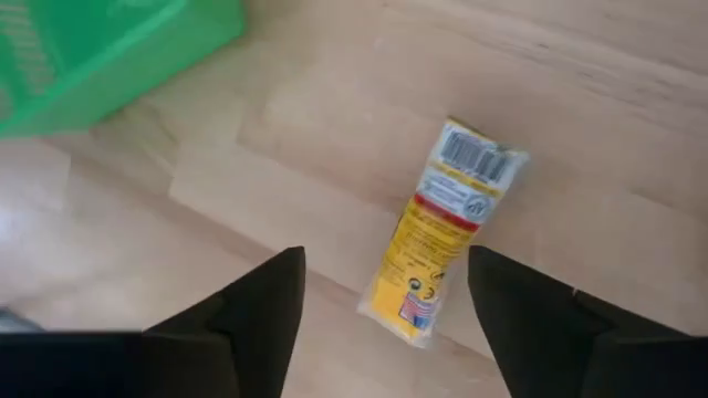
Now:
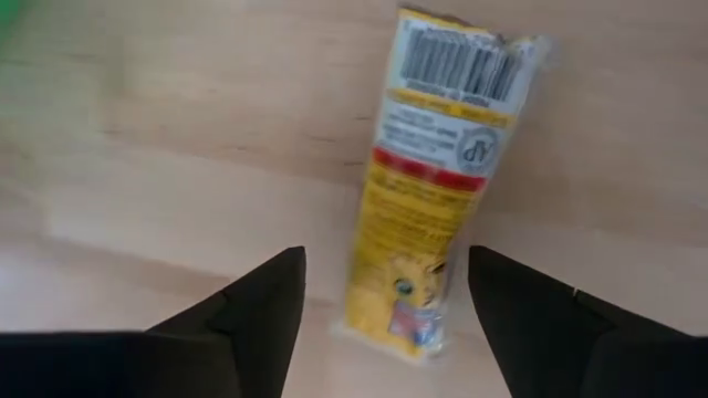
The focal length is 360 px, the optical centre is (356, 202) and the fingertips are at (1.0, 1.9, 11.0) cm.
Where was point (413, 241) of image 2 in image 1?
[427, 255]
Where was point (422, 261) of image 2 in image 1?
[430, 268]
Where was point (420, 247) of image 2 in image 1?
[431, 259]
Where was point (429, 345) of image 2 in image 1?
[424, 328]
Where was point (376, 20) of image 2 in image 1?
[432, 115]
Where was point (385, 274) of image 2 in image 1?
[403, 273]
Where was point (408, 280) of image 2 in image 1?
[419, 279]
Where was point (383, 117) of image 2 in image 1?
[424, 176]
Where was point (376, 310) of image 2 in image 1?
[393, 297]
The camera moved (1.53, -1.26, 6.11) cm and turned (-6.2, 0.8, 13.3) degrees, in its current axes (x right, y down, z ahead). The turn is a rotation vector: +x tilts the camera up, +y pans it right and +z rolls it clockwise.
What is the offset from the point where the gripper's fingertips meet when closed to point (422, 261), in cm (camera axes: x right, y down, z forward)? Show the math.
In image 1: (430, 268)
Lens distortion: small
Corrected for the turn = (430, 268) rotated by (6.2, -0.8, -13.3) degrees = (433, 211)
Parallax in y = 211 - 261 = -50 px
Pixels from centre = 211 - 202 = 9 px
Depth = (focal length * move down - pixels from centre * move ahead) / parallax = (360 * (-1.26) - 9 * 6.11) / (-50) = (-453.6 - 54.99) / (-50) = -508.59 / (-50) = 10.2 cm
Right of the camera = (x - centre x) * depth / focal length = (422 - 356) * 10.2 / 360 = 1.9 cm
Down from the camera = (y - centre y) * depth / focal length = (261 - 202) * 10.2 / 360 = 1.7 cm
From the fingertips = (right, down, depth) - fingertips = (1.9, 1.7, 10.2) - (1.0, 1.9, 11.0) = (0.9, -0.2, -0.8) cm
Would closing now pinch that exact spot? yes
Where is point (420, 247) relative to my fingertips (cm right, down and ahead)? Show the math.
In image 1: (431, 259)
Lens distortion: small
Corrected for the turn = (431, 259) rotated by (6.2, -0.8, -13.3) degrees = (432, 202)
Parallax in y = 202 - 247 = -45 px
Pixels from centre = 202 - 202 = 0 px
Depth = (focal length * move down - pixels from centre * move ahead) / parallax = (360 * (-1.26) - 0 * 6.11) / (-45) = (-453.6 - 0) / (-45) = -453.6 / (-45) = 10.1 cm
Right of the camera = (x - centre x) * depth / focal length = (420 - 356) * 10.1 / 360 = 1.8 cm
Down from the camera = (y - centre y) * depth / focal length = (247 - 202) * 10.1 / 360 = 1.3 cm
From the fingertips = (right, down, depth) - fingertips = (1.8, 1.3, 10.1) - (1.0, 1.9, 11.0) = (0.8, -0.6, -0.9) cm
Would closing now pinch that exact spot? yes
